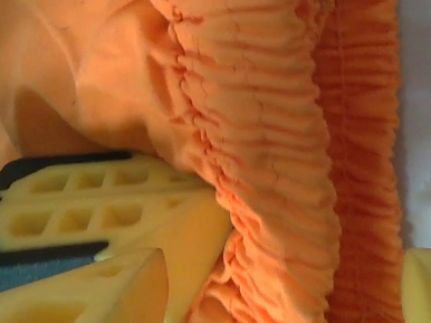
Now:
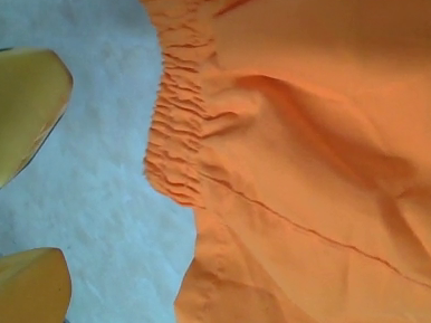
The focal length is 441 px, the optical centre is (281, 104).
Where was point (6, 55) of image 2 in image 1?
out of view
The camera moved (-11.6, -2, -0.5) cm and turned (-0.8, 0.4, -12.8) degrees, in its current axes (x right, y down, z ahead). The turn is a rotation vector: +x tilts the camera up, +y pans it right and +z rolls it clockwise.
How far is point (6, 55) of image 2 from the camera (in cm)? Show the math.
Match in image 1: out of view, so can't triangulate
Depth by eye ≈ 16.3 cm
